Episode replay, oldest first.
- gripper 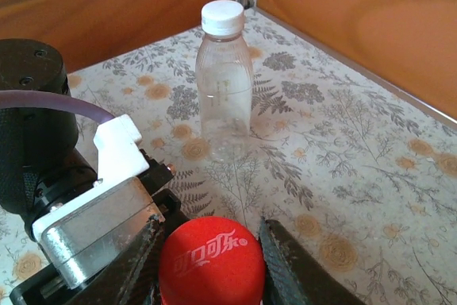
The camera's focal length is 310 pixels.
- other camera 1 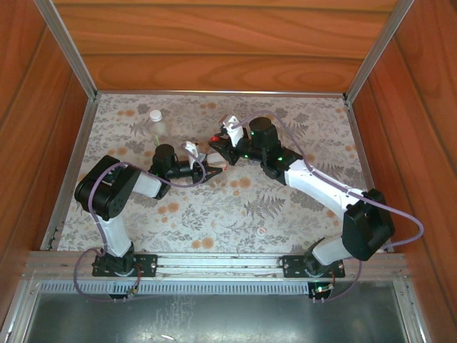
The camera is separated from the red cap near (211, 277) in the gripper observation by 78 mm.
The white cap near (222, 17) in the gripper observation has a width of 38 mm.
